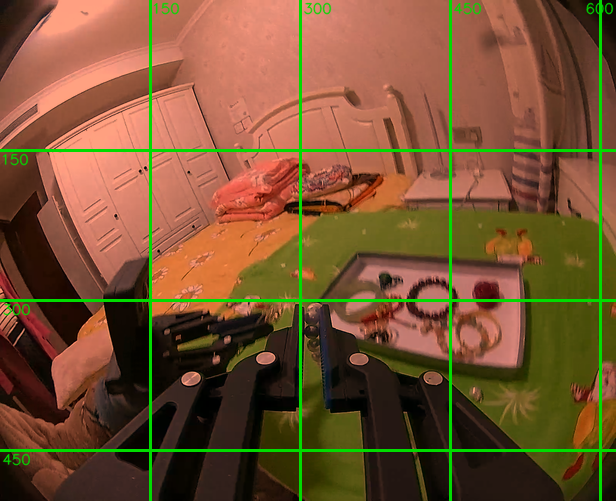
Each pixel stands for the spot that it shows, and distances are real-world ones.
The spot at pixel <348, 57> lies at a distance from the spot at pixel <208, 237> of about 1579 mm.
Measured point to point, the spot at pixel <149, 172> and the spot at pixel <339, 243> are 2193 mm apart.
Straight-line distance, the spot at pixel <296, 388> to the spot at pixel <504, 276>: 354 mm.
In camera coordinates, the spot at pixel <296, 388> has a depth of 69 mm.
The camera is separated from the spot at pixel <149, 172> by 1815 mm.
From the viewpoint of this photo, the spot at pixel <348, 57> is 1072 mm away.
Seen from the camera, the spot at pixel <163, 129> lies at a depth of 1829 mm.
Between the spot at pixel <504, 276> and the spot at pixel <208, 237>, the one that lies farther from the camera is the spot at pixel <208, 237>.
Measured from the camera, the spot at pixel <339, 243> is 552 mm away.
